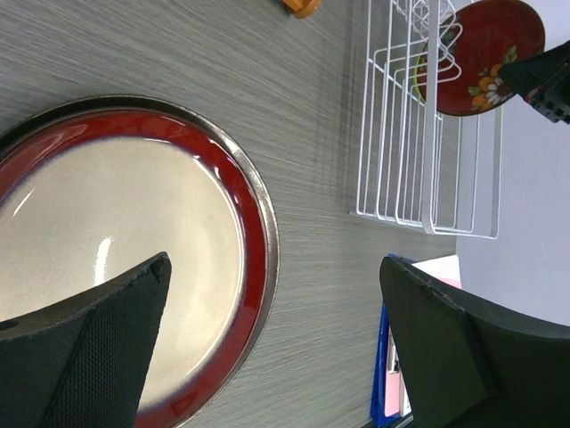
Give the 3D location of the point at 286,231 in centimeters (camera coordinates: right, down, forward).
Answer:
(0.0, 1.6, 36.1)

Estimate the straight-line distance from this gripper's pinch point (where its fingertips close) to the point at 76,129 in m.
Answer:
0.138

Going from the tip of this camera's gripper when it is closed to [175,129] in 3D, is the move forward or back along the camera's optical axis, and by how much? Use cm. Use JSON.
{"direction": "forward", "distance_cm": 8.5}

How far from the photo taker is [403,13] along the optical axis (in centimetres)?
53.9

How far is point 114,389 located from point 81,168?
157 mm

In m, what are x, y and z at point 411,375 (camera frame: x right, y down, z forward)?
(0.041, 0.052, 0.113)

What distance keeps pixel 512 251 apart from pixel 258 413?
0.711 metres

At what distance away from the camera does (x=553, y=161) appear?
0.753 meters

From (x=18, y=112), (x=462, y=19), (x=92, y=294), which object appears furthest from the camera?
(x=462, y=19)

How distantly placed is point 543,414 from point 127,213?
23.1cm

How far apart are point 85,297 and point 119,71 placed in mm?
193

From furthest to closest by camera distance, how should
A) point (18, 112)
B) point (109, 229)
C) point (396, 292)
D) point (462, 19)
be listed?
point (462, 19) → point (109, 229) → point (18, 112) → point (396, 292)

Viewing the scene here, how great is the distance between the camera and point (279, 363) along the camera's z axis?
0.356 meters

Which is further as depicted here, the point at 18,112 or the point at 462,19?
the point at 462,19

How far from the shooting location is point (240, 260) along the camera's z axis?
289mm

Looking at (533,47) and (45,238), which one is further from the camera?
(533,47)

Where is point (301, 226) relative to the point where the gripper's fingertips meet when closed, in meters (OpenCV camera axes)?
(0.020, -0.006, 0.229)

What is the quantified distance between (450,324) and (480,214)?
86.4cm

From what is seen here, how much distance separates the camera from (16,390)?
6.1 cm

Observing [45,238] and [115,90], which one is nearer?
[45,238]

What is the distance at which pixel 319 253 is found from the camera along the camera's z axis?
0.403m

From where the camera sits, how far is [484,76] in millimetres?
478

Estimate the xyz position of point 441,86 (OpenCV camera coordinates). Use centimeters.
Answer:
(22.9, -19.0, 51.0)

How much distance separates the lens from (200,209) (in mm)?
269

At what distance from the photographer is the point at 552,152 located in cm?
75.6

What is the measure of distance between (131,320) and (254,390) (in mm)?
262

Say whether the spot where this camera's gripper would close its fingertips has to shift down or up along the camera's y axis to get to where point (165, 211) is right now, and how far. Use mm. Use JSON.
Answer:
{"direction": "up", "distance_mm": 21}
